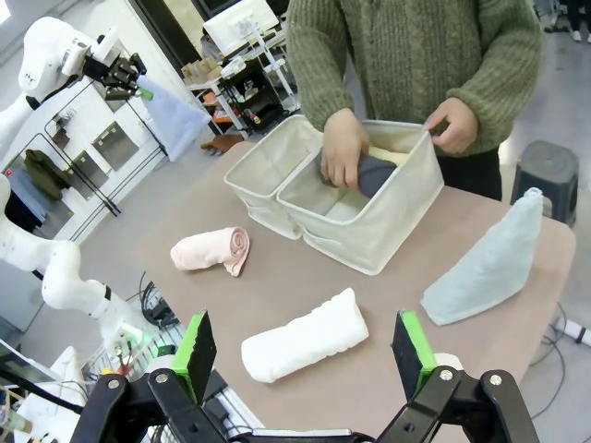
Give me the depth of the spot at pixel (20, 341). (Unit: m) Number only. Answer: 3.082
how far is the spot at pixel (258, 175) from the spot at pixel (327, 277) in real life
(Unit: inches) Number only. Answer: 14.6
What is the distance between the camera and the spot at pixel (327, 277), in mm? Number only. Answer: 662
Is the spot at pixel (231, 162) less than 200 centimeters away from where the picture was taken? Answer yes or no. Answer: yes
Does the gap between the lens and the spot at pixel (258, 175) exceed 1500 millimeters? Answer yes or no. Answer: no
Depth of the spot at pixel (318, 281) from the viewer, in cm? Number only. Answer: 66.5
